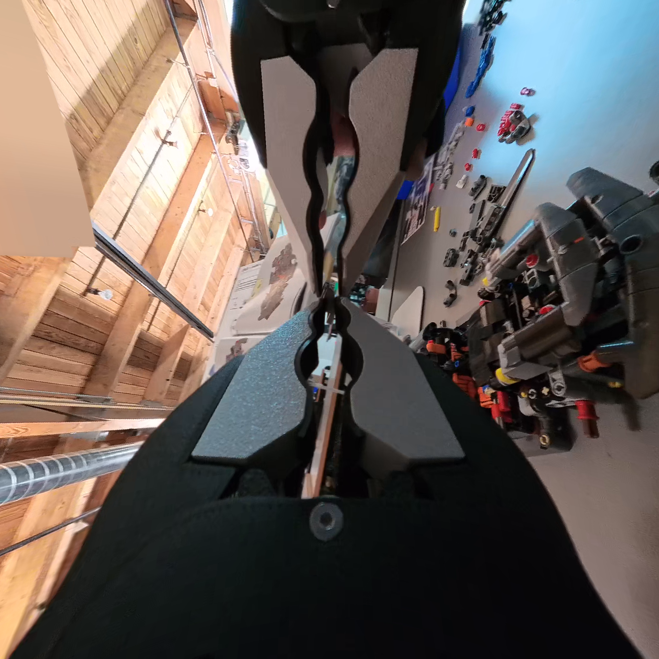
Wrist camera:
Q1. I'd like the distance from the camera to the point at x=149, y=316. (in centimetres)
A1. 409.0 centimetres.

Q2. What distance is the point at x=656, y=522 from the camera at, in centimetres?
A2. 10.6 centimetres.

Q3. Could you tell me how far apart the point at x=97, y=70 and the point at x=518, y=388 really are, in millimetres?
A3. 4143 millimetres.

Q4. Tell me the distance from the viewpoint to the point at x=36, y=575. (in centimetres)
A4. 263.0 centimetres.

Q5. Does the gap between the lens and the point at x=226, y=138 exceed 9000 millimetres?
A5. No.

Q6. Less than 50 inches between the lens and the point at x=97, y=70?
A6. No.

